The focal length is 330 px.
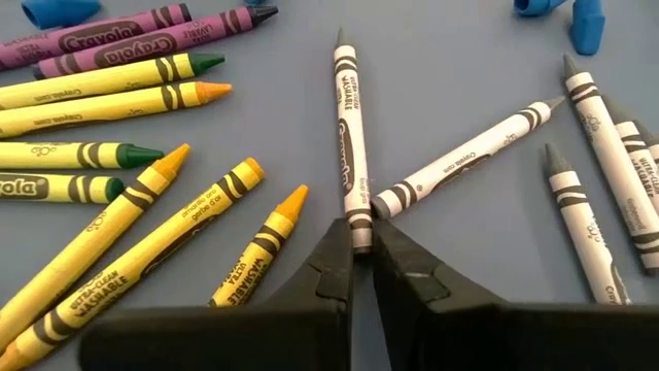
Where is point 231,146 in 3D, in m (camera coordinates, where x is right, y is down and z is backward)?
(-0.035, -0.013, -0.117)

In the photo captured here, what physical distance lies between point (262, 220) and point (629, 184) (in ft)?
0.42

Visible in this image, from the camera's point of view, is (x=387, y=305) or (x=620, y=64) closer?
(x=387, y=305)

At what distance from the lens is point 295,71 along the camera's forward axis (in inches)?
5.13

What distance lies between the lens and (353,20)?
14.2cm

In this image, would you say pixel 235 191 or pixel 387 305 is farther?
pixel 235 191

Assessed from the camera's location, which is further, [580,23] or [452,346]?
[580,23]

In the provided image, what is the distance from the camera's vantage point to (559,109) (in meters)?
0.14

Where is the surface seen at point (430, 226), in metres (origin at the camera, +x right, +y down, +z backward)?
(0.034, 0.014, -0.113)

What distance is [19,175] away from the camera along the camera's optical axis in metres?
0.10

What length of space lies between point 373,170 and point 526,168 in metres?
0.06

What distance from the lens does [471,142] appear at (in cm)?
12.0

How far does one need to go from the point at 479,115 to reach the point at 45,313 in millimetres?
156

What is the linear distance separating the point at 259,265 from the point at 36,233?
70 mm

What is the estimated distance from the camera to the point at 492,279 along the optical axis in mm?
108

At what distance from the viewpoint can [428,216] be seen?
0.374 ft

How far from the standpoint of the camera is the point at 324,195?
0.372 ft

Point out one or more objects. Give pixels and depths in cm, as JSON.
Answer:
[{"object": "blue counter", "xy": [432, 62], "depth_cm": 13.8}]
